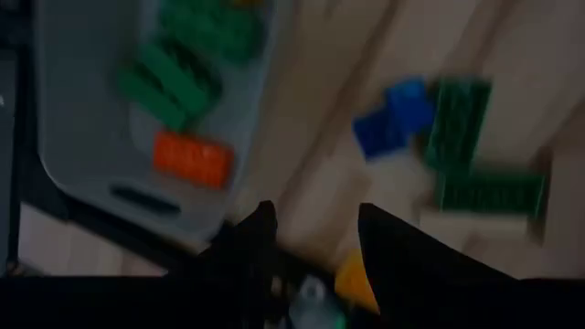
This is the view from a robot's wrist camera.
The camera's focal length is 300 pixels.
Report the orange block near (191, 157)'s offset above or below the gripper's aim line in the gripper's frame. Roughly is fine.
Down: 21 mm.

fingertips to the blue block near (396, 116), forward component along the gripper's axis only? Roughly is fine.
Around 102 mm.

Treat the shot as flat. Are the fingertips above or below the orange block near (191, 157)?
Below.

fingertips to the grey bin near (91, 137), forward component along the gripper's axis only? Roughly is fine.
Around 132 mm.

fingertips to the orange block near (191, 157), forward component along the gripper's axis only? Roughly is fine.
Around 138 mm.

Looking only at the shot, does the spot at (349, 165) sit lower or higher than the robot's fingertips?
Higher.

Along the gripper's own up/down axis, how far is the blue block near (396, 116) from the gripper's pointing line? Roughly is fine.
Up: 20 mm.

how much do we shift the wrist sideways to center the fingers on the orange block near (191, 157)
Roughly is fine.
Left: 97 mm.

